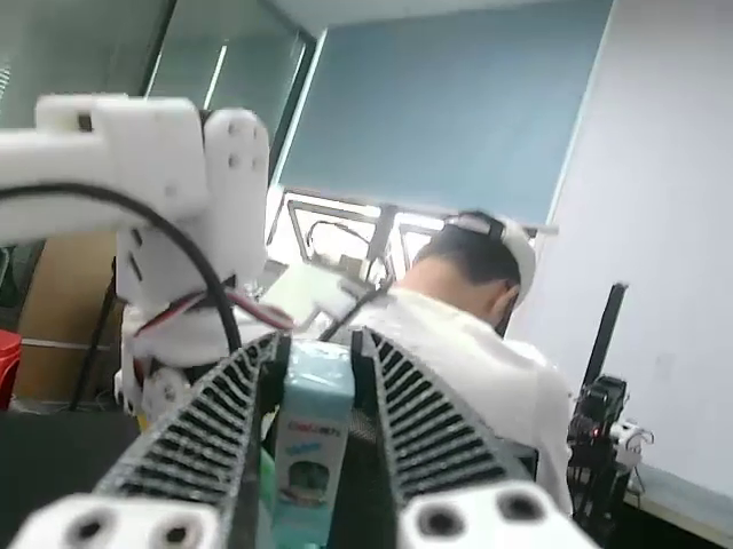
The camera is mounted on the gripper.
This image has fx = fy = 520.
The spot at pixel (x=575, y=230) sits 1.92 m from the camera.
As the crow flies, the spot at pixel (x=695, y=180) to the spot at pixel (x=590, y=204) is 0.33 m.
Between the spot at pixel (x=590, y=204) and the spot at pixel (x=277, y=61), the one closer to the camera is the spot at pixel (x=590, y=204).
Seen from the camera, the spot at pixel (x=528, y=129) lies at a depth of 2.13 m.
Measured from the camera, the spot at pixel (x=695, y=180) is 1.68 m away.
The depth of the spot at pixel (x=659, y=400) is 1.60 m.
